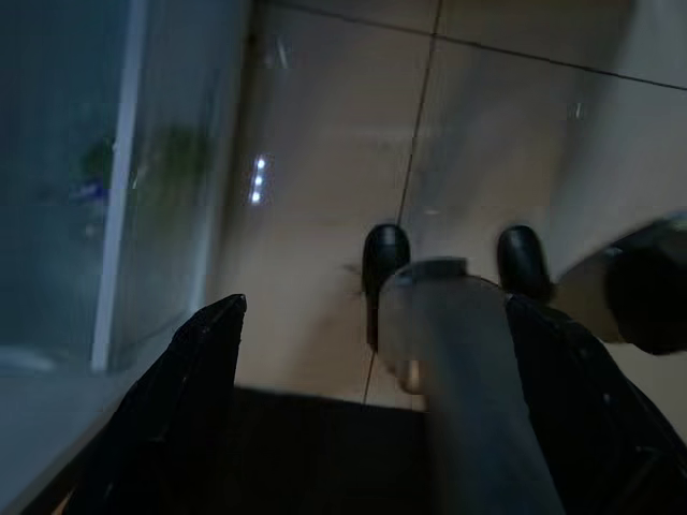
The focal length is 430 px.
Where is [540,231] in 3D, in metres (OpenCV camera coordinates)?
(0.300, -0.038, 0.650)

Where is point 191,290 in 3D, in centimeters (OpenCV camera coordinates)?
(-19.0, 4.3, 53.5)

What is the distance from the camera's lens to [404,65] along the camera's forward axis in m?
0.600

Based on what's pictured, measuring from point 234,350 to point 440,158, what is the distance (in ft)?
1.871

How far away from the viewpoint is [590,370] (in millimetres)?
78

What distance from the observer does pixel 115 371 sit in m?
0.345

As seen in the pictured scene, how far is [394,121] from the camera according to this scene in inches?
24.16

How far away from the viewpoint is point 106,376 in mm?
336

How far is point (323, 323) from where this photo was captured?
662mm

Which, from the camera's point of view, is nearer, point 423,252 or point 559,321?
point 559,321

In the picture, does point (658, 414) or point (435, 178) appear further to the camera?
point (435, 178)

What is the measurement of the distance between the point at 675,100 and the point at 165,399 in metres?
0.807

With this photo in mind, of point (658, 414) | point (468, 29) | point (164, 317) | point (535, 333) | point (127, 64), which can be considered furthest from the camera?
point (468, 29)

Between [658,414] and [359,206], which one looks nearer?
[658,414]

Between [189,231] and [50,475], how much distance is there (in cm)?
30.5

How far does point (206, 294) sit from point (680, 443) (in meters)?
0.557

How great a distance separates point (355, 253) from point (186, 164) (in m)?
0.288

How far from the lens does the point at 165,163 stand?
38.7cm

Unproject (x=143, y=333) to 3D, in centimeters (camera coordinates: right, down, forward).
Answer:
(-18.8, 7.2, 39.9)

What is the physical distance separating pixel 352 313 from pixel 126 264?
38.0cm

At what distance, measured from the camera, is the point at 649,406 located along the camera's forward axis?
0.073 meters

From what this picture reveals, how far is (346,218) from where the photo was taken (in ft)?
2.087

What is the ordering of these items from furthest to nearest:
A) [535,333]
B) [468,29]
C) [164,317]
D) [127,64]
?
1. [468,29]
2. [164,317]
3. [127,64]
4. [535,333]
